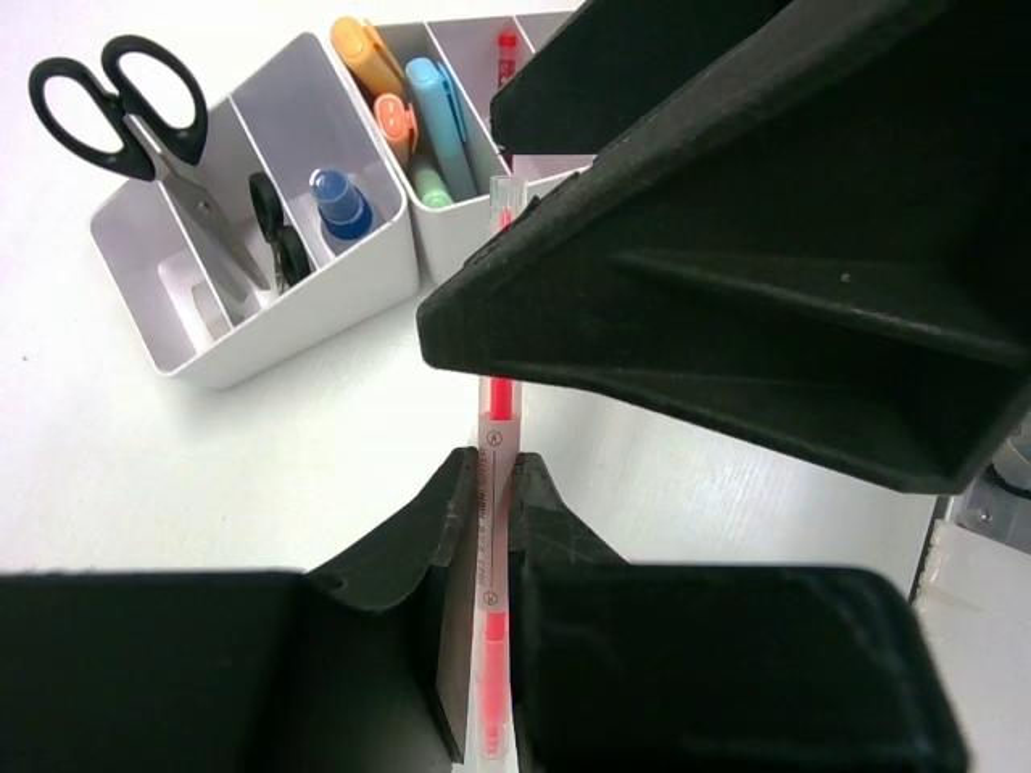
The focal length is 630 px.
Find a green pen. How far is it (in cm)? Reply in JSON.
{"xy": [427, 181], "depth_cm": 31.5}
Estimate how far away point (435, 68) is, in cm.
29.0
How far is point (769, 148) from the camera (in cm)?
6.7
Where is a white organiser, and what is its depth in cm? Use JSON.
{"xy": [319, 113], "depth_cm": 29.8}
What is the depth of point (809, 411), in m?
0.091
